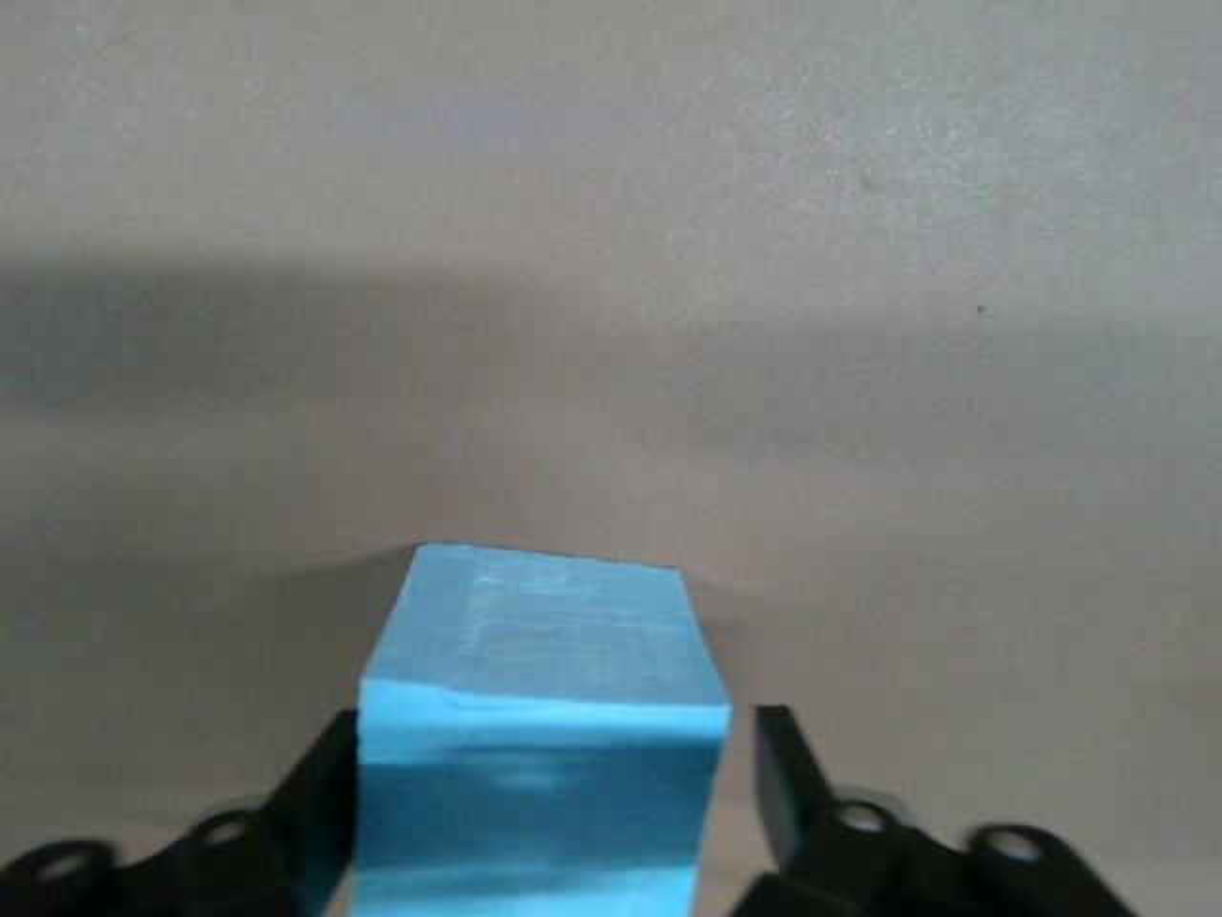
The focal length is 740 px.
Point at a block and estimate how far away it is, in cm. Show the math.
Location: (545, 711)
Opposite edges: (357, 729), (722, 738)
Size in the image = √((722 - 357)² + (738 - 729)²) = 365 px
Actual size ≈ 6.0 cm
Depth = focal length × actual size / size in the image = 740 × 6.0 / 365 = 12.2 cm
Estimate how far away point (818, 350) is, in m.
0.167
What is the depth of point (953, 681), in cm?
19.6
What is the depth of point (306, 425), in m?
0.164
